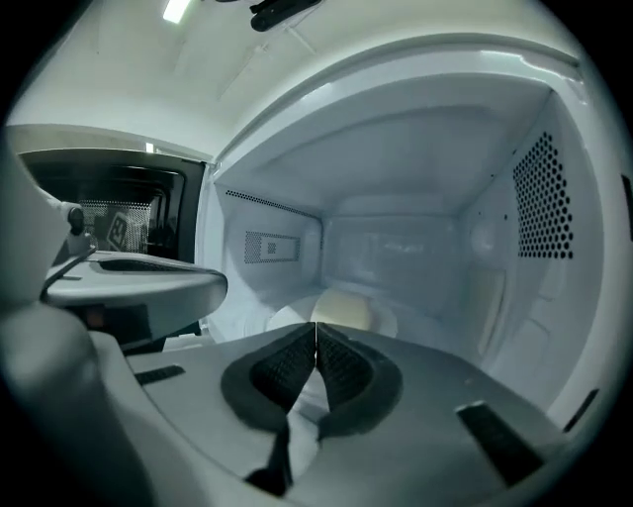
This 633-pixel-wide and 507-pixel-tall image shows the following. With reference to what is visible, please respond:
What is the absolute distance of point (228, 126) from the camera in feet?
5.496

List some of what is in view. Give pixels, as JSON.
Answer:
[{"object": "white plate", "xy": [279, 320]}]
